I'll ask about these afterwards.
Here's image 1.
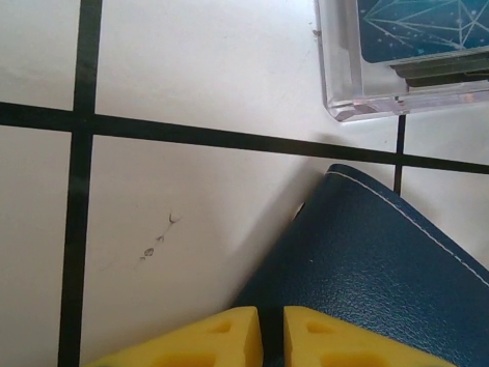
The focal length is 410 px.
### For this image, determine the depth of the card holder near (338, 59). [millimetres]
around 115 mm

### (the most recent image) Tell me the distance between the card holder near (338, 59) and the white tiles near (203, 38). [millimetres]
around 43 mm

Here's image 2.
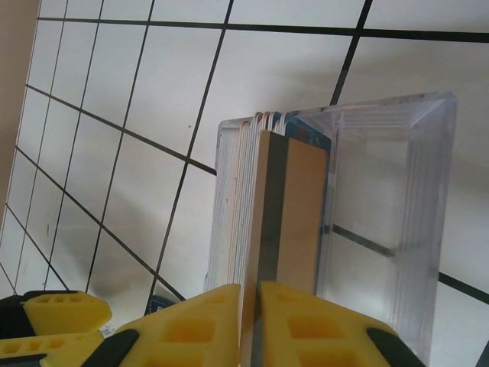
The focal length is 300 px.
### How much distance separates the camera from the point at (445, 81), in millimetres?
around 132 mm

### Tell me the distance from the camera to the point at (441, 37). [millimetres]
around 133 mm

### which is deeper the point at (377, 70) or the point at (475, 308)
the point at (377, 70)

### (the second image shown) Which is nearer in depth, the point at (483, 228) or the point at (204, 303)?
the point at (204, 303)

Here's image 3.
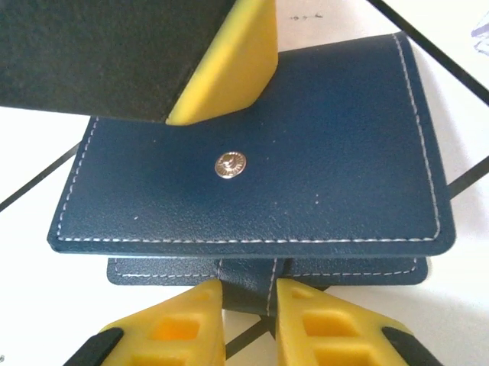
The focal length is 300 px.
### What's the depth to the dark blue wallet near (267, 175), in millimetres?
around 79 mm

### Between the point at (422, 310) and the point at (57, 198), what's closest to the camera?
the point at (422, 310)

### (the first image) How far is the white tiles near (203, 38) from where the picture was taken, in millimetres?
around 92 mm

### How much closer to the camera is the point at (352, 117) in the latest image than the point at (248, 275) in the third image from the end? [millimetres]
21 mm

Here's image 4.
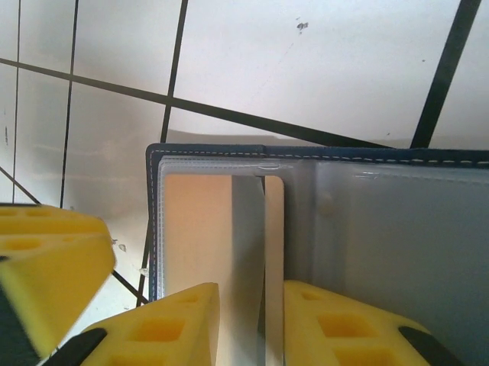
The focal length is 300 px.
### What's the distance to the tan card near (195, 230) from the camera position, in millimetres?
around 110 mm

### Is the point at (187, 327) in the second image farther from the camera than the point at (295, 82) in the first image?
no

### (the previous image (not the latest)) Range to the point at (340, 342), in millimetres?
around 58 mm

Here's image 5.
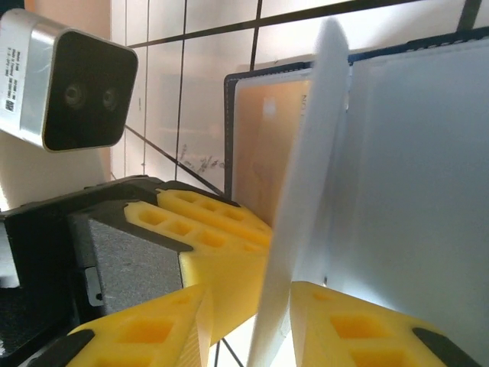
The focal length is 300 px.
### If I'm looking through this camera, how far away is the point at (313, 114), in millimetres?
around 91 mm

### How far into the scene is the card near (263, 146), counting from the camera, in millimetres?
around 149 mm

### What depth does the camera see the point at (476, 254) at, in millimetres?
around 81 mm

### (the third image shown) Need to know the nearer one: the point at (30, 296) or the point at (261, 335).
the point at (261, 335)

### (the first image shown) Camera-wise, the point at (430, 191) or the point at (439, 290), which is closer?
the point at (439, 290)

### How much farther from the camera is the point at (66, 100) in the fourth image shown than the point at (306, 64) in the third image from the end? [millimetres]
99 mm

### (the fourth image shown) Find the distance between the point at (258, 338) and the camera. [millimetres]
around 94 mm

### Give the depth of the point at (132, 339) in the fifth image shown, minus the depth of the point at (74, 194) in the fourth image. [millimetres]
-127 mm

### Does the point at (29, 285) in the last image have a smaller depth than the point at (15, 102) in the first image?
no

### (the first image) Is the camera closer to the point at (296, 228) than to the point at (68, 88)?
no

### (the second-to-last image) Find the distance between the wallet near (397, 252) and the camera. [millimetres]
around 76 mm

